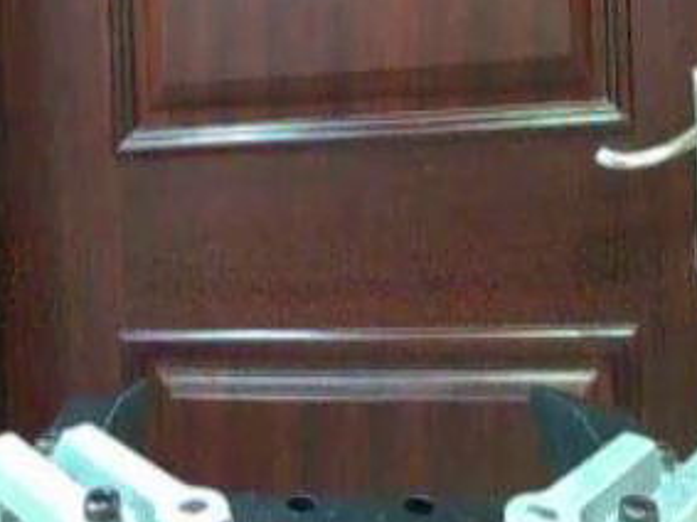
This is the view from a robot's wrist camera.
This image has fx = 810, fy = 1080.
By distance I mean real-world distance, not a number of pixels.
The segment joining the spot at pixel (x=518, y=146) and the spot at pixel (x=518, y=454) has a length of 19.2 cm.
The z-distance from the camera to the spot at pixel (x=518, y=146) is 66.7 cm.
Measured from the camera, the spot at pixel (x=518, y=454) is 69.1 cm away.
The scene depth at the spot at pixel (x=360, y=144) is 68.5 cm.
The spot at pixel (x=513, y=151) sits 66.8 cm from the camera.
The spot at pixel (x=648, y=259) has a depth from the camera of 66.1 cm.
